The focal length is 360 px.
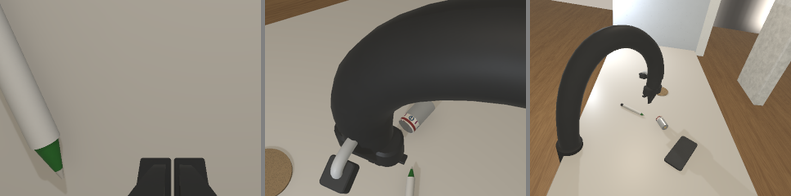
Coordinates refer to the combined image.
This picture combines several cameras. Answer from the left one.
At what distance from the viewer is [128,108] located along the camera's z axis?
0.158 m

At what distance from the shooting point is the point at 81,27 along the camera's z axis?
0.148 m

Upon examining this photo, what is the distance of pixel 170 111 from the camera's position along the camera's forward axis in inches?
6.13

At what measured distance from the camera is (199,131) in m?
0.157

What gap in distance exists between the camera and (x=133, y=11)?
14.3 cm
